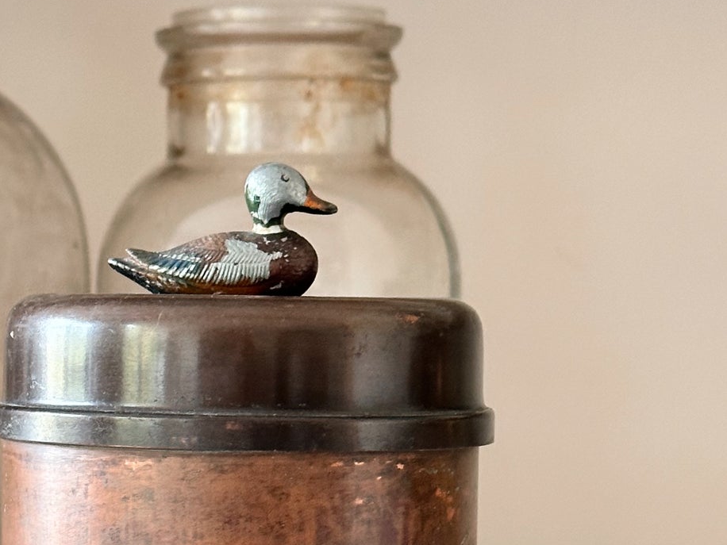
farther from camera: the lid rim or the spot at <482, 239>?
spot at <482, 239>
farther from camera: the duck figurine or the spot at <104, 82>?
spot at <104, 82>
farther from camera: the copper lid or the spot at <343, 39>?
spot at <343, 39>
